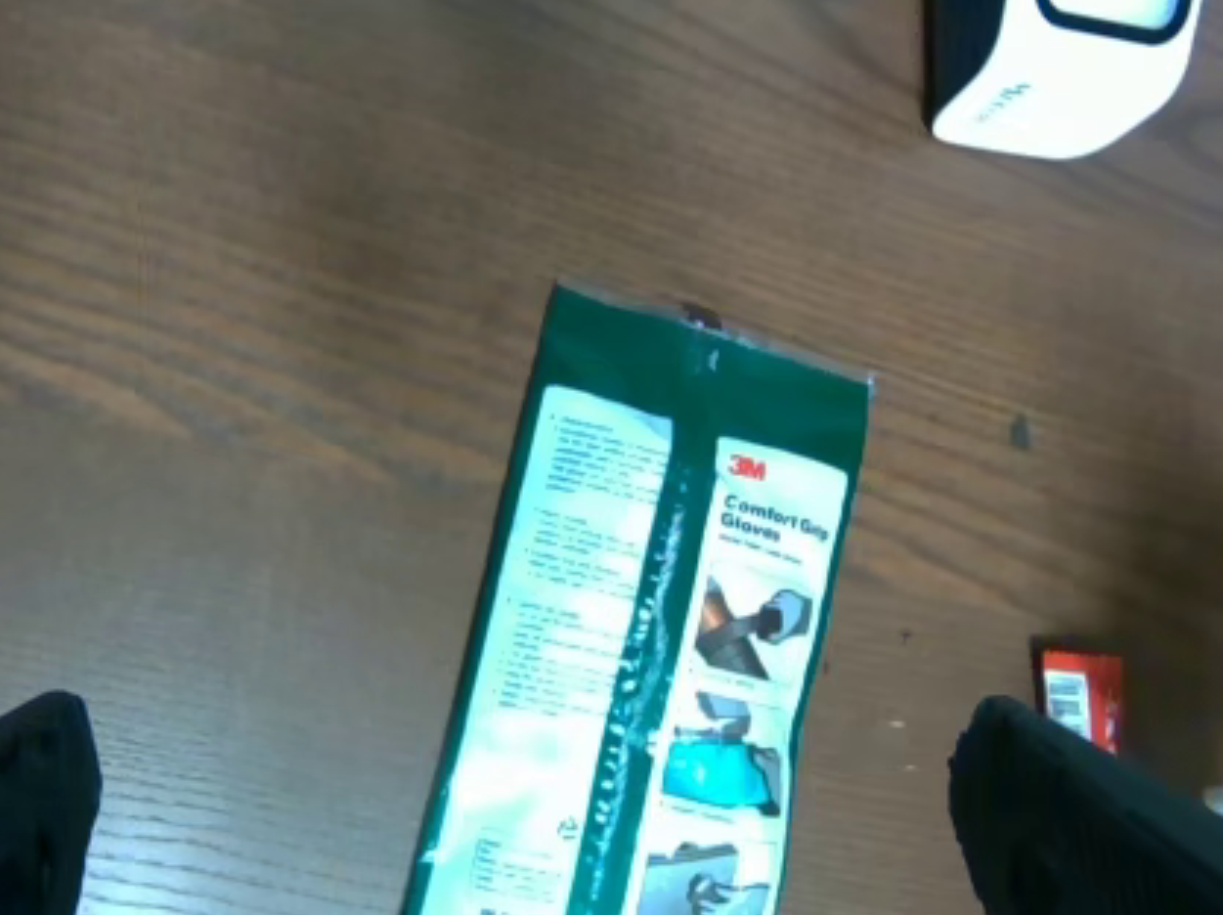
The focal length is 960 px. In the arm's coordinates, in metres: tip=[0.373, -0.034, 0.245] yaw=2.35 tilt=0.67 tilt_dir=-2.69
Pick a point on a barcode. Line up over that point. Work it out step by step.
Barcode: pixel (1069, 687)
Going straight down, the gripper lands at: (337, 621)
Gap right in the picture ≈ 0.303 m
Gap up in the picture ≈ -0.028 m
Picture right, in the arm's axes = (cos(yaw), sin(yaw)) = (cos(2.35), sin(2.35)) = (-0.703, 0.711)
Picture up, in the arm's axes = (-sin(yaw), cos(yaw)) = (-0.711, -0.703)
Move = gap right * picture right + gap up * picture up = 0.303 * (-0.703, 0.711) + (-0.028) * (-0.711, -0.703) = (-0.193, 0.235) m
New position = tip + move = (0.373, -0.034) + (-0.193, 0.235) = (0.180, 0.201) m
Distance to move = sqrt((-0.193)^2 + 0.235^2) = 0.304 m
Lined up before moving (within 0.02 m)? 0.304 >= 0.02, so no
